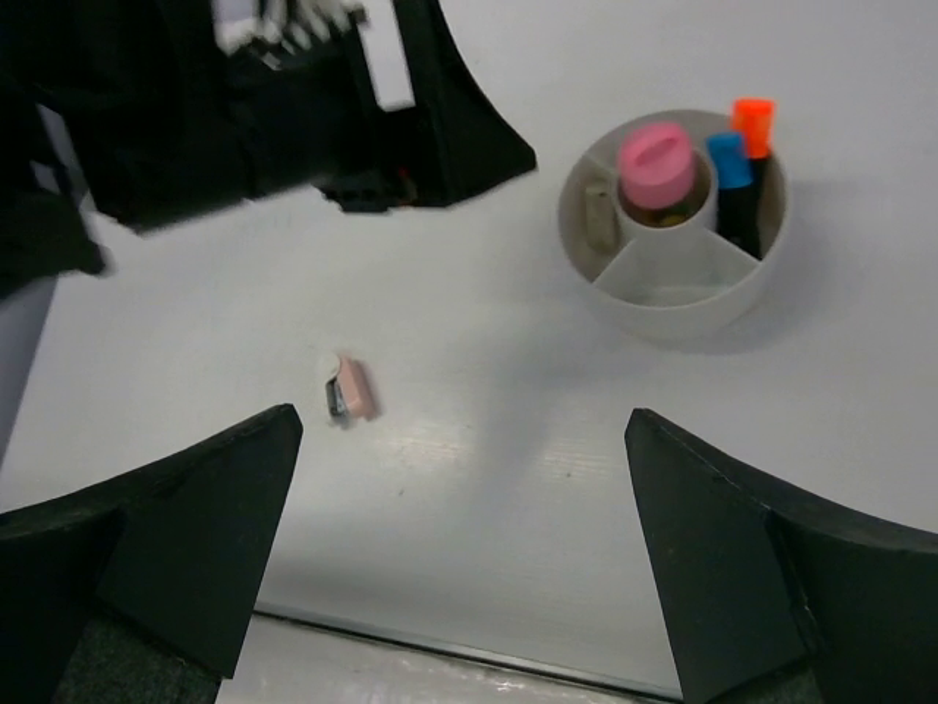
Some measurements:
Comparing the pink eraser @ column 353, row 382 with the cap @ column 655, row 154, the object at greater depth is the pink eraser.
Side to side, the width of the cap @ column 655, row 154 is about 42 millimetres.
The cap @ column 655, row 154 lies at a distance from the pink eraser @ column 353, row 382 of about 320 millimetres.
